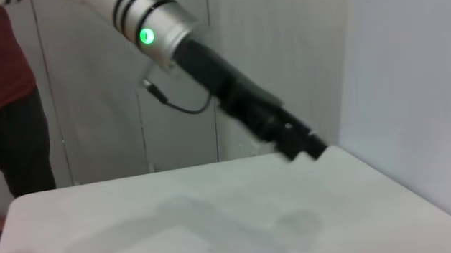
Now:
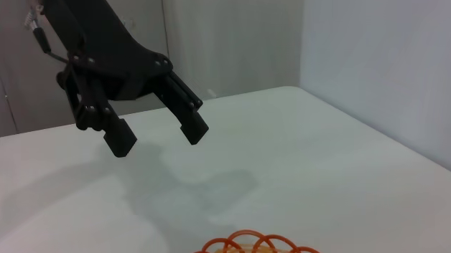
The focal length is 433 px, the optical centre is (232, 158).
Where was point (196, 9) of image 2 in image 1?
[242, 68]
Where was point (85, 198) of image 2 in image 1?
[132, 251]
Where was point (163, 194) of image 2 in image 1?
[203, 250]
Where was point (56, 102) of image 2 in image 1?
[108, 150]
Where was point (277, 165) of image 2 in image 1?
[314, 226]
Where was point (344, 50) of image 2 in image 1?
[382, 115]
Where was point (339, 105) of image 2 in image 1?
[378, 167]
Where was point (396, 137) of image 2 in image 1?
[436, 202]
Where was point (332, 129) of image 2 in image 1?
[371, 191]
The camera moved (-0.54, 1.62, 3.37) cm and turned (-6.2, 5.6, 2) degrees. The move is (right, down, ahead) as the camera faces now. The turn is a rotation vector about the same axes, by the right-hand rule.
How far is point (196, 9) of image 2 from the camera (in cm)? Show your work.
Match in image 1: (242, 68)
Lens distortion: small
Without the rotation = (242, 68) rotated by (6.2, -5.6, -2) degrees = (195, 18)
Disparity in y = 18 − 9 = 9 px, too small to triangulate
Depth ≈ 148.3 cm
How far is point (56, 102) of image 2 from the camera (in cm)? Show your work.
Match in image 1: (108, 150)
Lens distortion: small
Without the rotation = (108, 150) rotated by (6.2, -5.6, -2) degrees = (59, 107)
Disparity in y = 107 − 102 = 5 px, too small to triangulate
Depth ≈ 191.8 cm
